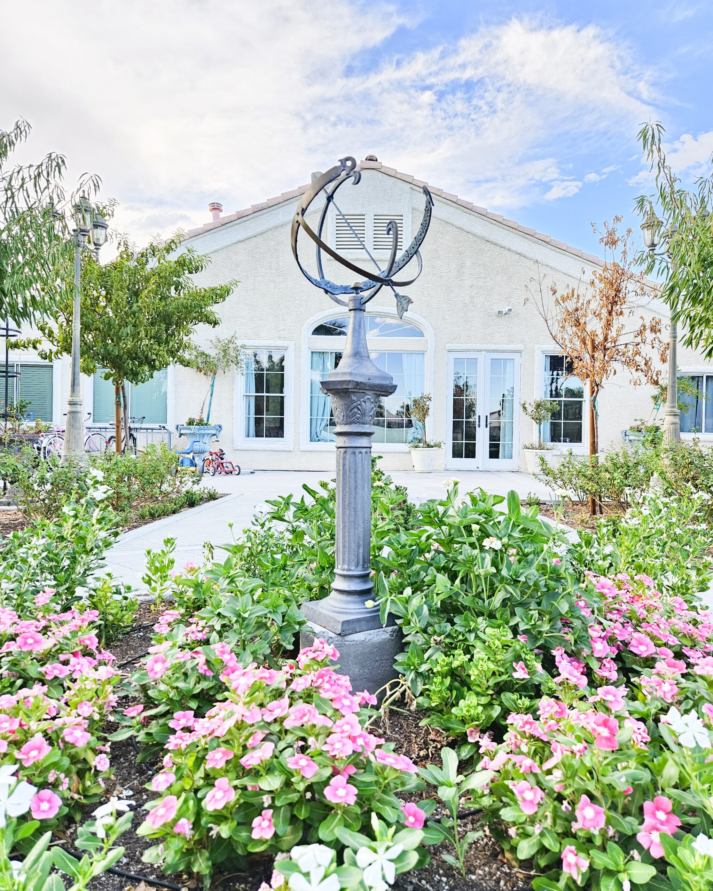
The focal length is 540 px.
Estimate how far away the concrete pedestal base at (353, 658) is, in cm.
192.6
